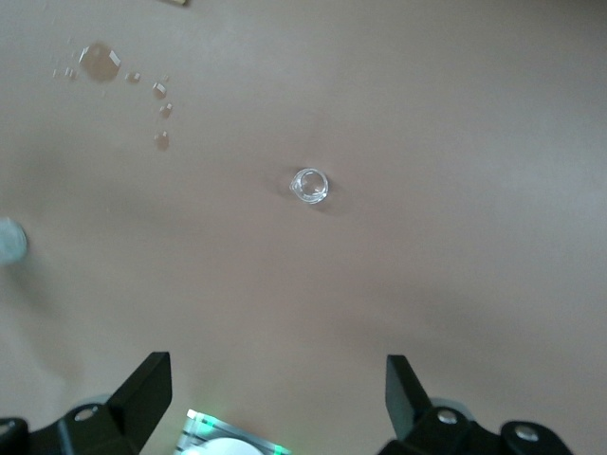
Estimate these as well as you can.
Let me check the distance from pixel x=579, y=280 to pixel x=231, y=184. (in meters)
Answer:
0.546 m
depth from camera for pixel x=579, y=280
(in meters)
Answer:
0.544 m
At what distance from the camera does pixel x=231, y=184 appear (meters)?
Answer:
0.571 m
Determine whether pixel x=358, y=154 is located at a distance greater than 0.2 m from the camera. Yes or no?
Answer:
Yes
